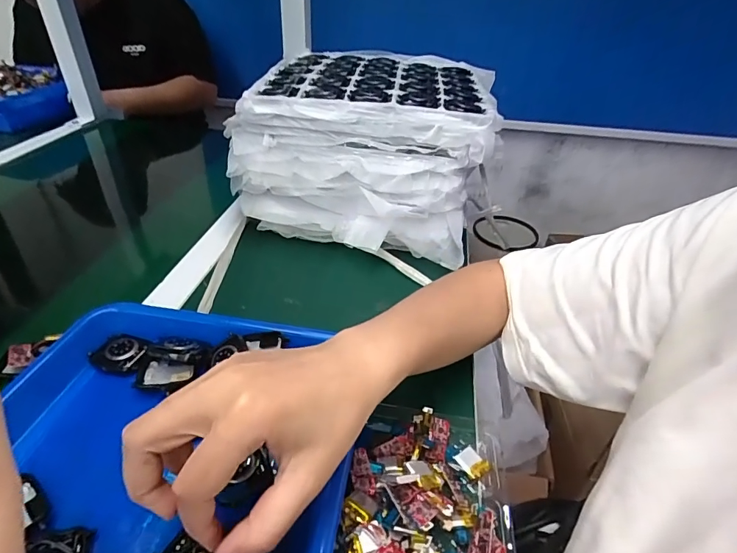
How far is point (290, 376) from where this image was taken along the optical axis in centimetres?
22.1

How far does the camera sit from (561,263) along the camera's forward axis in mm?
325

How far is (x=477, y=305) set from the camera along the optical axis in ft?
1.120

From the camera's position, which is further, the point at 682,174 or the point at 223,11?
the point at 682,174

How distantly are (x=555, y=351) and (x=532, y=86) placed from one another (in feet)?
2.889

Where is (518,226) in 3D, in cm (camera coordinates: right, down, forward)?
(46.6, -15.4, 134.0)

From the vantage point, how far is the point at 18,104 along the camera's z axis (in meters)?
0.770

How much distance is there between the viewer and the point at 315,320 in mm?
450

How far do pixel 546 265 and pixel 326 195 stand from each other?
0.267 meters

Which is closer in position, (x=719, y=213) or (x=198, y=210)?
(x=719, y=213)

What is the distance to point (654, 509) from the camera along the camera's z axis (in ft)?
0.746

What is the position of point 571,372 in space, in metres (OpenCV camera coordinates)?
(0.143, 0.068, 0.306)

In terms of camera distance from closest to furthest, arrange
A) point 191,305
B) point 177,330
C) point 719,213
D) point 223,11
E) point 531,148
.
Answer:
1. point 719,213
2. point 177,330
3. point 191,305
4. point 223,11
5. point 531,148

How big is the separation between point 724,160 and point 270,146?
1.382 metres

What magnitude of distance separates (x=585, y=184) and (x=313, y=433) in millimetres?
1313

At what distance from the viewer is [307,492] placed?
0.696ft

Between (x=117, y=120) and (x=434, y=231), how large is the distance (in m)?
0.710

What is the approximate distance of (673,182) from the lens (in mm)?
1285

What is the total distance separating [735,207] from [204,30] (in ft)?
4.060

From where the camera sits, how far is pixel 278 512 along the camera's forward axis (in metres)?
0.205

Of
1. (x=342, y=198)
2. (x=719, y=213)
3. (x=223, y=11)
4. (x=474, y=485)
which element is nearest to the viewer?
(x=719, y=213)

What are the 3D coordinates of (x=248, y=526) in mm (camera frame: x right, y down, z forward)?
(-56, 117, 201)
